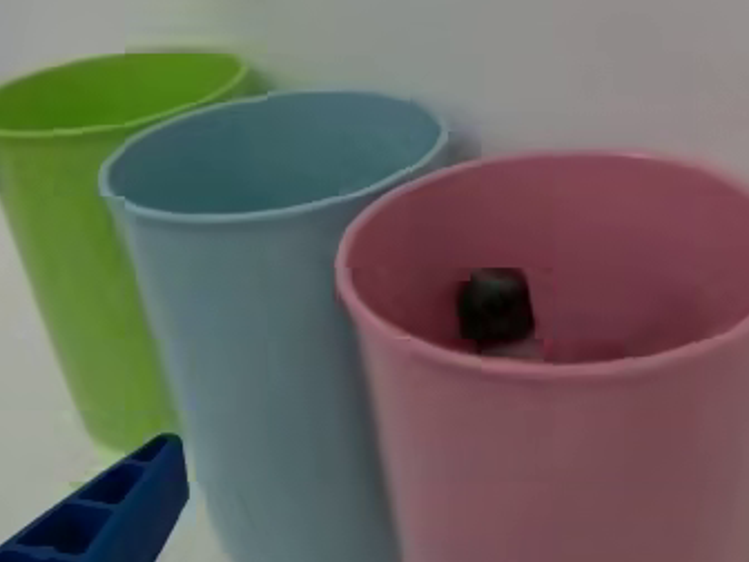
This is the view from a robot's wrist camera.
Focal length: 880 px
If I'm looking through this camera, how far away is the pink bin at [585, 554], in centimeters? 28.5 cm
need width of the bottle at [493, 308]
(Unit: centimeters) 3.3 cm
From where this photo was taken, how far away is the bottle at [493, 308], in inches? 15.7 in
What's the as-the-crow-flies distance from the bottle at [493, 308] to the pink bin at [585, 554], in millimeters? 135 mm
